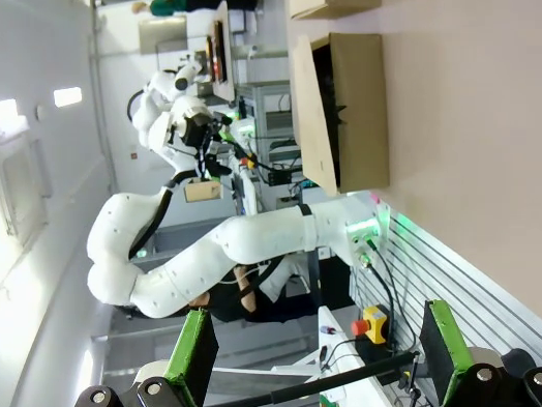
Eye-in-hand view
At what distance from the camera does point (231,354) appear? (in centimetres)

The camera is 338.1 cm from point (231,354).

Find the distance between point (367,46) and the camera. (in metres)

The depth is 0.519 m.

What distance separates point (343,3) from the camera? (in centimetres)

Roughly 48.2 cm.

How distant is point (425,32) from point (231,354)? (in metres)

It comes to 3.441 m.

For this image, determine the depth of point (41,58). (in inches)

Depth: 123.5 in.

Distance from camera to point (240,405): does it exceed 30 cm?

yes

